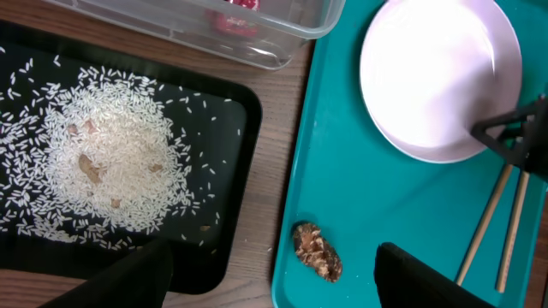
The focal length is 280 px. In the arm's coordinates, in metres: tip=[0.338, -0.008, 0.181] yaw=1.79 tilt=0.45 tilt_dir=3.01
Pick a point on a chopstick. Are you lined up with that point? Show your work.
Chopstick: at (509, 242)
Spot straight below the gripper: (243, 183)
Error right in the picture ≈ 0.318 m
Error up in the picture ≈ -0.077 m
Picture right, in the arm's axes = (cos(yaw), sin(yaw)) = (cos(1.79), sin(1.79)) = (-0.217, 0.976)
Picture up, in the arm's axes = (-sin(yaw), cos(yaw)) = (-0.976, -0.217)
Move = error right × picture right + error up × picture up = 0.318 × (-0.217, 0.976) + (-0.077) × (-0.976, -0.217) = (0.006, 0.327) m
New position = tip + move = (0.338, -0.008) + (0.006, 0.327) = (0.344, 0.319) m
Length of the move = √(0.006² + 0.327²) = 0.327 m
Lined up (within 0.02 m)? 0.327 ≥ 0.02, so no
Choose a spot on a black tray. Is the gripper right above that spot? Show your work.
Black tray: at (37, 255)
Spot straight below the gripper: (243, 183)
Error right in the picture ≈ -0.182 m
Error up in the picture ≈ -0.063 m
Picture right, in the arm's axes = (cos(yaw), sin(yaw)) = (cos(1.79), sin(1.79)) = (-0.217, 0.976)
Picture up, in the arm's axes = (-sin(yaw), cos(yaw)) = (-0.976, -0.217)
Move = error right × picture right + error up × picture up = -0.182 × (-0.217, 0.976) + (-0.063) × (-0.976, -0.217) = (0.101, -0.164) m
New position = tip + move = (0.338, -0.008) + (0.101, -0.164) = (0.439, -0.172) m
Length of the move = √(0.101² + (-0.164)²) = 0.193 m
Lined up (within 0.02 m)? 0.193 ≥ 0.02, so no
